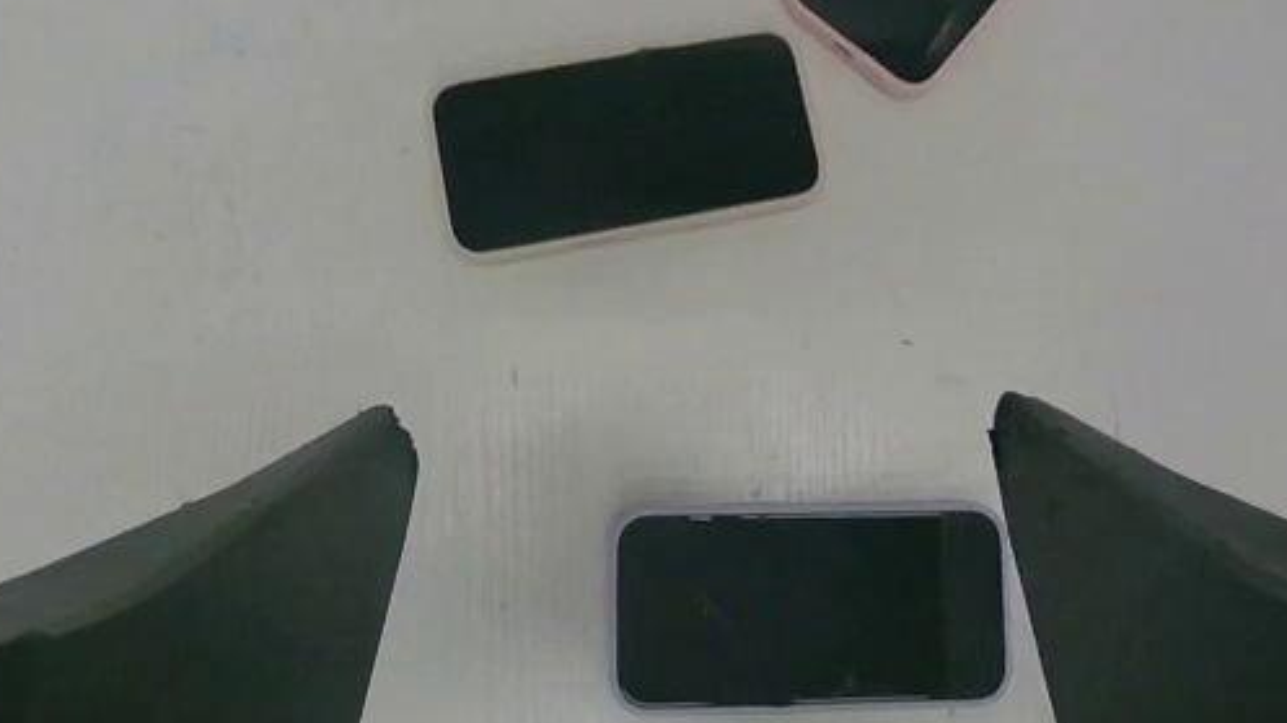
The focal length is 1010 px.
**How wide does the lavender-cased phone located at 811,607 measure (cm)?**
7.0

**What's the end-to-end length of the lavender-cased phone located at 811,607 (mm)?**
147

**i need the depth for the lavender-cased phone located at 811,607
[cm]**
37.6

